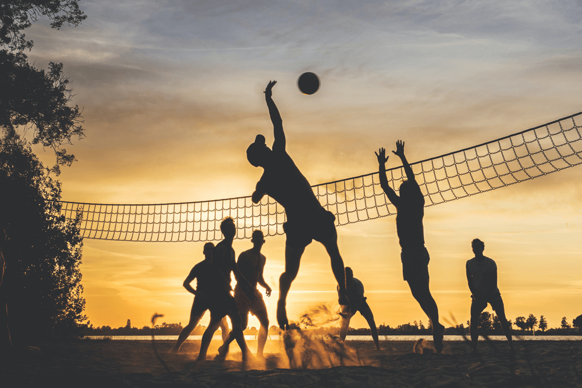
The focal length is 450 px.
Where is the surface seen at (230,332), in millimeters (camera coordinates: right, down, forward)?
(-762, 1751, 5660)

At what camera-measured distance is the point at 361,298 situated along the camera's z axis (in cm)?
743

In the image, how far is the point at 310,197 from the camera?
4.06 metres

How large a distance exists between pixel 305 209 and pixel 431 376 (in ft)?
6.02

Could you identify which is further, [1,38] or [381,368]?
[1,38]

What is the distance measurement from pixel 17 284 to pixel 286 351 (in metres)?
8.11

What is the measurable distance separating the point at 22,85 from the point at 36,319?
5.76 m

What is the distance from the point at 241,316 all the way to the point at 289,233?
2440 mm

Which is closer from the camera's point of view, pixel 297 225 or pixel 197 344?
pixel 297 225

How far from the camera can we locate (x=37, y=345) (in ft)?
24.7

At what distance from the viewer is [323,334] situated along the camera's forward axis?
17.3ft

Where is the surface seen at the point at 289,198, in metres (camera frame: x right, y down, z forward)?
(-0.01, 0.04, 4.03)

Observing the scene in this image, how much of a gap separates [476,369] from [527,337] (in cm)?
715

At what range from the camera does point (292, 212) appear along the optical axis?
160 inches

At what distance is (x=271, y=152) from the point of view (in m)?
4.04

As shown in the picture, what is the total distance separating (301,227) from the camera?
13.4 ft

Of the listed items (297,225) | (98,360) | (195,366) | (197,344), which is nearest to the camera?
(297,225)

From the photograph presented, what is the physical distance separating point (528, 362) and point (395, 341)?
25.1ft

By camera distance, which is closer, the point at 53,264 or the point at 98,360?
the point at 98,360

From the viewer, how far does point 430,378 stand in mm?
3826

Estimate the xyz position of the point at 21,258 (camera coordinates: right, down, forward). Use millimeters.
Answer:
(-6346, 1523, 10555)

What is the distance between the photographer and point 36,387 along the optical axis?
354 cm

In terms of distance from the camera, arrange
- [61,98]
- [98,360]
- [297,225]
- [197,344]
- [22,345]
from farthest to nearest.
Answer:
[61,98] → [197,344] → [22,345] → [98,360] → [297,225]
